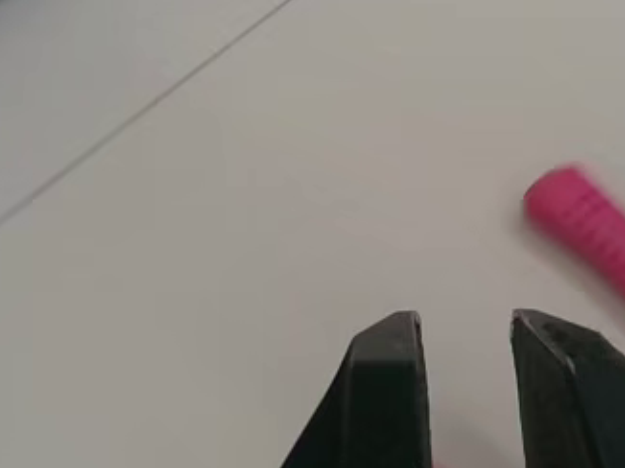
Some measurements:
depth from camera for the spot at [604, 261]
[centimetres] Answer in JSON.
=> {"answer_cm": 20.9}
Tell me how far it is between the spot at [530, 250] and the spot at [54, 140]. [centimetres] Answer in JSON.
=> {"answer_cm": 16.7}
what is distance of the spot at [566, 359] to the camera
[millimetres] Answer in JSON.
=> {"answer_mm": 75}
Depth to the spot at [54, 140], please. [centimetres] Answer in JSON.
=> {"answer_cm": 27.6}
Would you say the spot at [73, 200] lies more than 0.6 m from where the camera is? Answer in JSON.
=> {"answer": false}
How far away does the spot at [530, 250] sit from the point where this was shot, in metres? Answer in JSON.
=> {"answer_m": 0.224}
